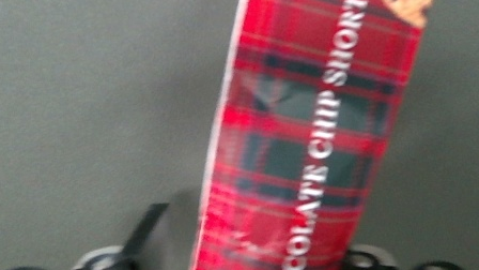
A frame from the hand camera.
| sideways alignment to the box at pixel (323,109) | Right: 0.9 in. |
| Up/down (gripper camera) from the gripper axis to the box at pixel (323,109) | Up. |
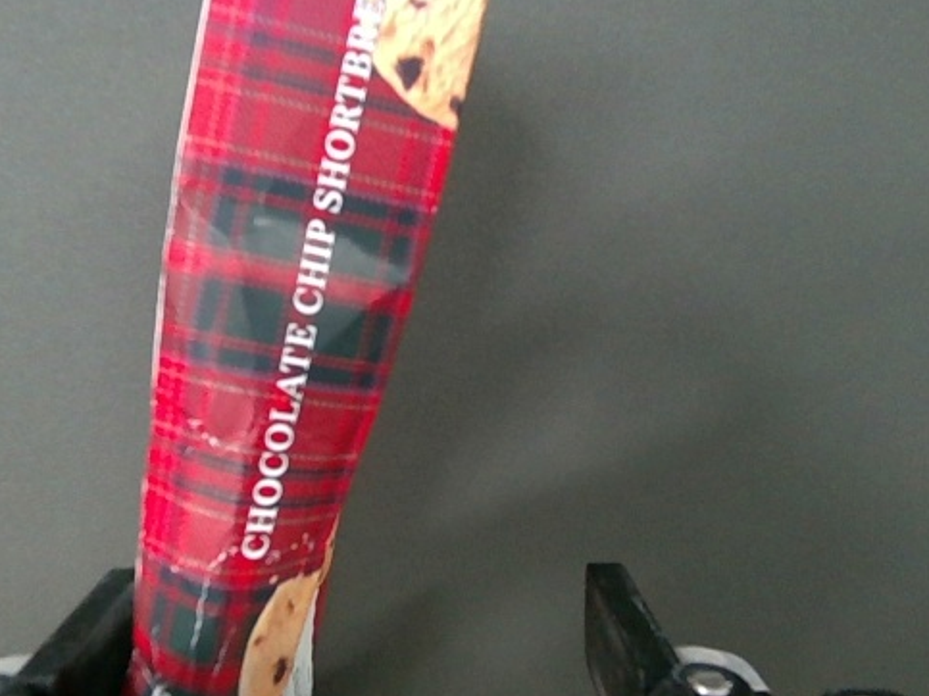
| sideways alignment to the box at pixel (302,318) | Left: 0.2 in. |
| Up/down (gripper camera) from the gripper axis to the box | Up. |
